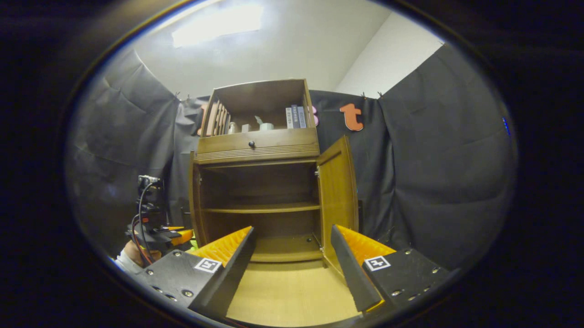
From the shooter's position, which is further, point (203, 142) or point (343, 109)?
point (343, 109)

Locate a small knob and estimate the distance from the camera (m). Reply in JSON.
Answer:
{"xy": [251, 144], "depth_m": 0.504}

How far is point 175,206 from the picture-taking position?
0.595 metres

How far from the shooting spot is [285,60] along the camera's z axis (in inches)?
53.30

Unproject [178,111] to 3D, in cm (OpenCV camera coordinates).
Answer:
(-76.5, -42.4, 68.8)

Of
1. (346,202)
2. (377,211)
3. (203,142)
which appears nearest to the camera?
(346,202)

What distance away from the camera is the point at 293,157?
51.9 cm

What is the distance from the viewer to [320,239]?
1.775 feet

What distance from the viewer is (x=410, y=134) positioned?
0.658 m

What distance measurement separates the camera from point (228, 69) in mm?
1290

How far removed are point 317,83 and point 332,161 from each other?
202.9 centimetres

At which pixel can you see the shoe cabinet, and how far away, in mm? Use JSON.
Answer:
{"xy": [260, 182], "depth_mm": 789}

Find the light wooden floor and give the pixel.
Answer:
[292,292]

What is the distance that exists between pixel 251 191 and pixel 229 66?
1.701 m

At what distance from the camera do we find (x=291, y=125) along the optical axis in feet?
2.341

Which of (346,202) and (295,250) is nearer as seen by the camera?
(346,202)

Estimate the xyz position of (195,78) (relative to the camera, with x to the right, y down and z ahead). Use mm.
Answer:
(-1252, -1300, 1220)

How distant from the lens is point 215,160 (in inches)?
19.61

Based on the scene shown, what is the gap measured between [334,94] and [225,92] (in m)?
0.745

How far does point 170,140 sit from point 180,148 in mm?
101
